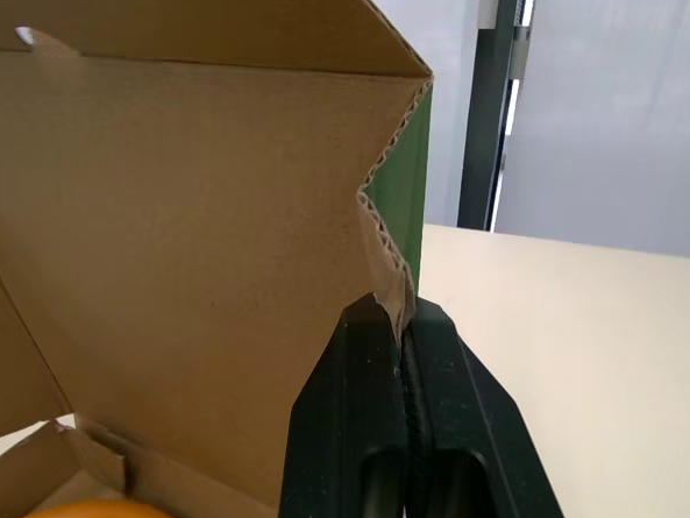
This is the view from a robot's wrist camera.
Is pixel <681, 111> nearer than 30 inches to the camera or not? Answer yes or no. Yes
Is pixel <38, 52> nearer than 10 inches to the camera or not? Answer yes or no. Yes
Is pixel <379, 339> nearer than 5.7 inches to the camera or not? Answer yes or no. Yes
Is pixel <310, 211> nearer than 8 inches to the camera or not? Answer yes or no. Yes
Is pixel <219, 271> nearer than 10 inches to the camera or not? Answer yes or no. Yes
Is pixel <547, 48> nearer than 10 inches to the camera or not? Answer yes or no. No
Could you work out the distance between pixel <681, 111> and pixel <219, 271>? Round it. 26 inches
